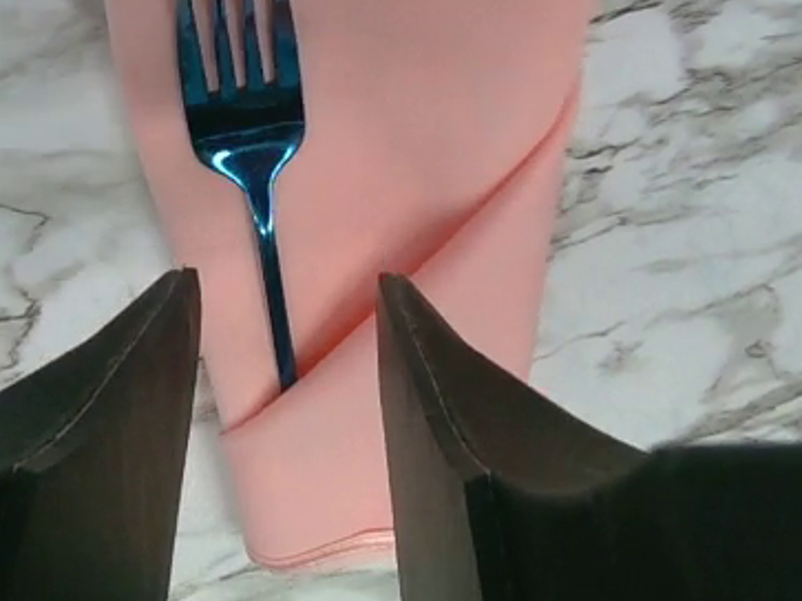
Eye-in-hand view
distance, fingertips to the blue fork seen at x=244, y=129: 4 centimetres
